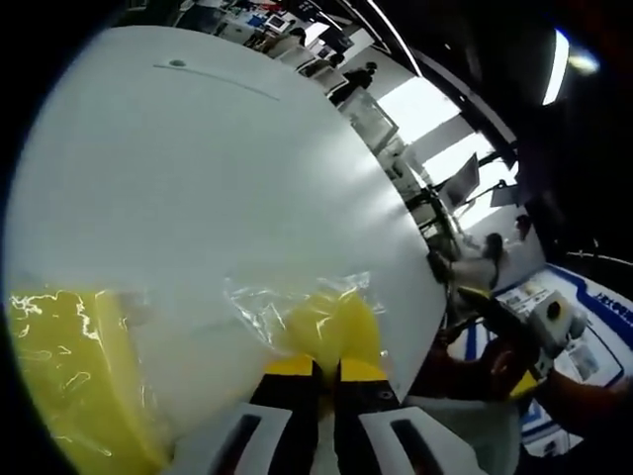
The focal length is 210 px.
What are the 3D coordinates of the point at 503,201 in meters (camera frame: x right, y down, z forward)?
(1.325, -0.408, 1.112)

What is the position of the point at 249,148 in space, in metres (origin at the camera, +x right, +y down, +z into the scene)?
(-0.091, -0.125, 0.210)

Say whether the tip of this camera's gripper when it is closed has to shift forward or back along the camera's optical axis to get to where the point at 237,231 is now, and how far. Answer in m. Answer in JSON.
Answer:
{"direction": "forward", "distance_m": 0.034}

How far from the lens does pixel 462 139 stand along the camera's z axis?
3123 millimetres

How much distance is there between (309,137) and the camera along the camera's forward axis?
0.345 meters

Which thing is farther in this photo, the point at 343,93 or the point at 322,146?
the point at 343,93

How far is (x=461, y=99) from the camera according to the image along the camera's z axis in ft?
8.576

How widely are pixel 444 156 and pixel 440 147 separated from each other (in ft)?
0.709

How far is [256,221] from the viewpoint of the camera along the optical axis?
17.7 centimetres

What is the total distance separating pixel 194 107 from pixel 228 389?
287 mm

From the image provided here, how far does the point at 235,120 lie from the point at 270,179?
10.9cm

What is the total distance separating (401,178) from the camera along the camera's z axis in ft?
6.549

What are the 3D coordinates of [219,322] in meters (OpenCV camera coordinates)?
(-0.070, 0.043, 0.118)

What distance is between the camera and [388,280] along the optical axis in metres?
0.316

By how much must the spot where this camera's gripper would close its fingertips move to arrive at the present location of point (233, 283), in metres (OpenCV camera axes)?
(-0.064, -0.031, 0.013)

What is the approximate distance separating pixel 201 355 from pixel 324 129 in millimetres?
502

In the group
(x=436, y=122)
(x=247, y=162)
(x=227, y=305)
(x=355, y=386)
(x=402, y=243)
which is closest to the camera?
(x=355, y=386)

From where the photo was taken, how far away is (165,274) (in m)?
0.102

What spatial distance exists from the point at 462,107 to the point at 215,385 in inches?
202.10

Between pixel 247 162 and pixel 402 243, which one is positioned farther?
pixel 402 243

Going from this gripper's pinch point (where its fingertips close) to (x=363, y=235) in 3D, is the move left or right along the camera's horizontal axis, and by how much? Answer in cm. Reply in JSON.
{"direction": "right", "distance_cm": 5.8}

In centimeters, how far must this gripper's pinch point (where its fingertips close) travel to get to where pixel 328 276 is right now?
9.7

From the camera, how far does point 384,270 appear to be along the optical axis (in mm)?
320

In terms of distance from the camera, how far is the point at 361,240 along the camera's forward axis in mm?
305

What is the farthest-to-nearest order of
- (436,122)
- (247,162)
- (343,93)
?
1. (436,122)
2. (343,93)
3. (247,162)

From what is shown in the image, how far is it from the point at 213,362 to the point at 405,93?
17.906 feet

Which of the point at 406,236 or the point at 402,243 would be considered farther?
the point at 406,236
